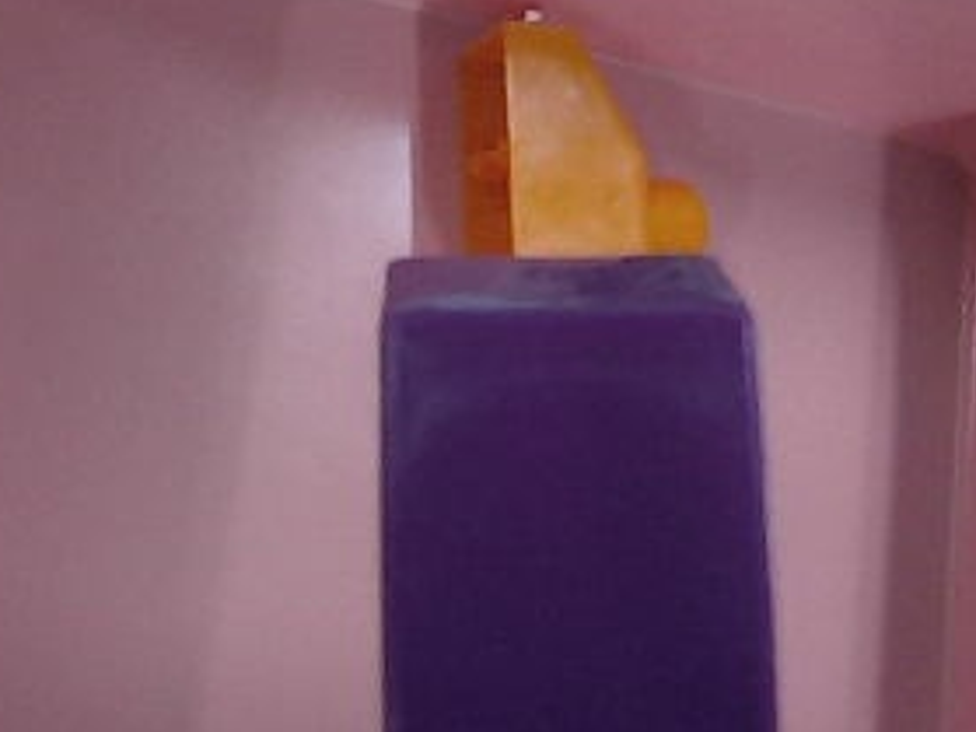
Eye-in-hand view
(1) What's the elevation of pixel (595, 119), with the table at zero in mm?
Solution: 33
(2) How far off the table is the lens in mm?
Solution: 374
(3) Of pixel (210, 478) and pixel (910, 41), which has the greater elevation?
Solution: pixel (910, 41)
